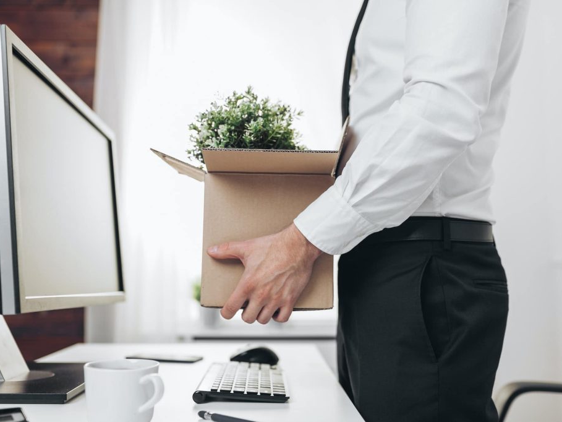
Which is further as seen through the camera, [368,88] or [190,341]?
[190,341]

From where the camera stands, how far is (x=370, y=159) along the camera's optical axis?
0.64m

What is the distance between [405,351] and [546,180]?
144cm

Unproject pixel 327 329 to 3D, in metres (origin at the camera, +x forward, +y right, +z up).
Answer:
(1.88, 0.18, -0.47)

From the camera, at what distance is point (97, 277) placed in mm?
1044

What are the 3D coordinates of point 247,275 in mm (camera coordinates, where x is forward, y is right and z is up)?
(697, -49, -94)

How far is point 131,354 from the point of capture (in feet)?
3.82

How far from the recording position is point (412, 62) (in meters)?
0.65

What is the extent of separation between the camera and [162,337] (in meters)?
1.80

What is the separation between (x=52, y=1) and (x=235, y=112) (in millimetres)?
1717

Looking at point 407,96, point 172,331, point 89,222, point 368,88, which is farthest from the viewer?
point 172,331

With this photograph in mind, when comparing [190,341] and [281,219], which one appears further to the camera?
[190,341]

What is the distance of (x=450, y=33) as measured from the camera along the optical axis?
61 centimetres

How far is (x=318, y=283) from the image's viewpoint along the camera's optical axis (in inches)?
28.9

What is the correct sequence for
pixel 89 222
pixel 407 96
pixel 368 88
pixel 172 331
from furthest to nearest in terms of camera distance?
pixel 172 331, pixel 89 222, pixel 368 88, pixel 407 96

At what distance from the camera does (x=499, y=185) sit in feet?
6.09

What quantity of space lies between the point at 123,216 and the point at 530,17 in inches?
69.6

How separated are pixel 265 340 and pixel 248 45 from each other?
3.83 ft

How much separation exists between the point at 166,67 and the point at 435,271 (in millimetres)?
1511

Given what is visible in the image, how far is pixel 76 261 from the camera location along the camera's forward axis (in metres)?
0.92

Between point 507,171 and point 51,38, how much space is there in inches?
76.2

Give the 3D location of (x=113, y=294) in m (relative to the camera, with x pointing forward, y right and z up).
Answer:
(1.12, -0.40, -0.20)

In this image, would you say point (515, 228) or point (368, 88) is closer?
point (368, 88)
